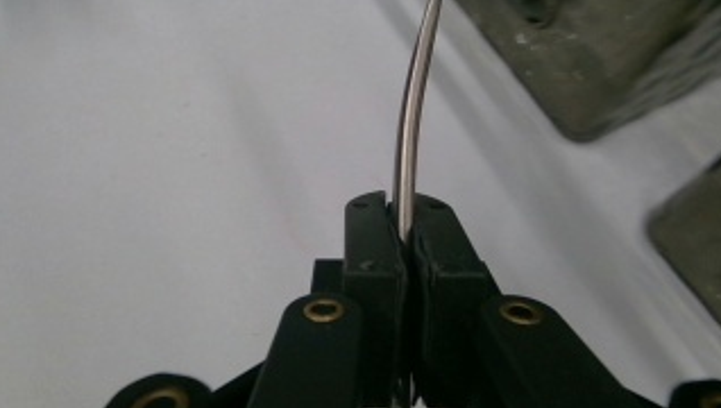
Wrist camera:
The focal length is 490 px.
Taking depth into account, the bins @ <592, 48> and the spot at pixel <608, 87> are 1.6 cm apart.
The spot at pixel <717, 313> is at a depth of 16.4 cm.
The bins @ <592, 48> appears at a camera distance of 15.7 cm.
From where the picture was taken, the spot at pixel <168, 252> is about 18.2 cm away.
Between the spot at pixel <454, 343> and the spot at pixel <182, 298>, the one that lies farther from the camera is the spot at pixel <182, 298>.
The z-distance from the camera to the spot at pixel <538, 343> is 6.4 cm.
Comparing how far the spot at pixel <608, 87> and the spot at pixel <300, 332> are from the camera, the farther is the spot at pixel <608, 87>.
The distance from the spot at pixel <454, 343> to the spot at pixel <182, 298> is 12.6 cm.
